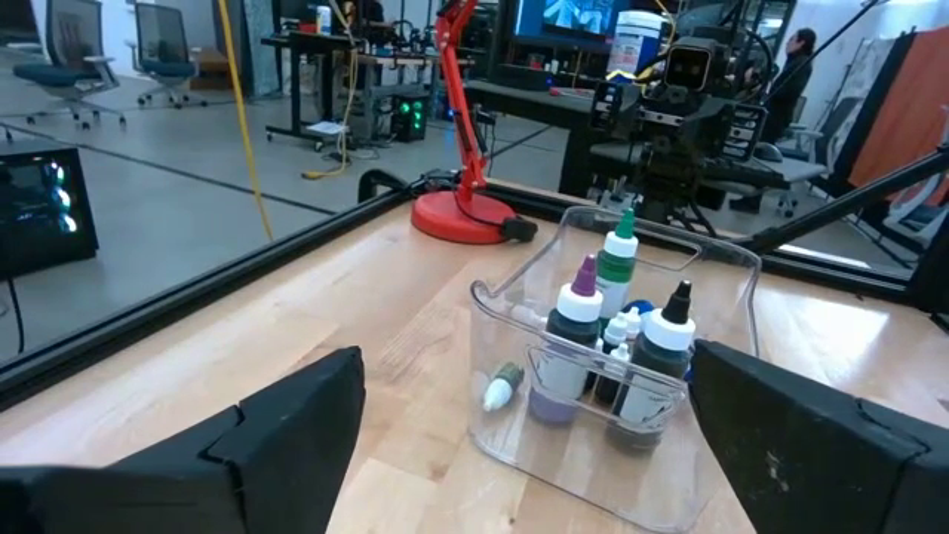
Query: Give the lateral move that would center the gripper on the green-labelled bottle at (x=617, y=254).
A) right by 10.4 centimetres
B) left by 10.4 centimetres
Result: A
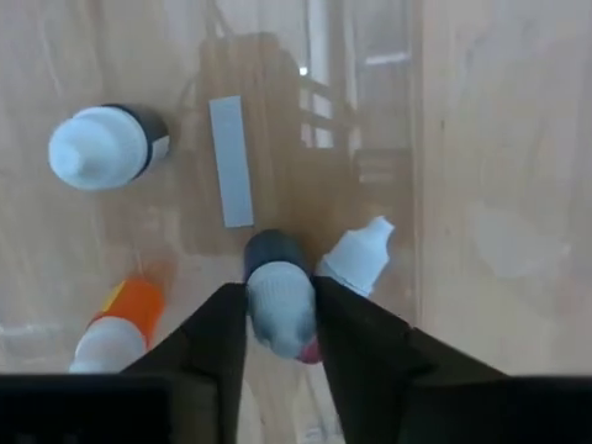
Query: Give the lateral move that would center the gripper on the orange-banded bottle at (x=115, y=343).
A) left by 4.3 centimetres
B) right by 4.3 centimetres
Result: A
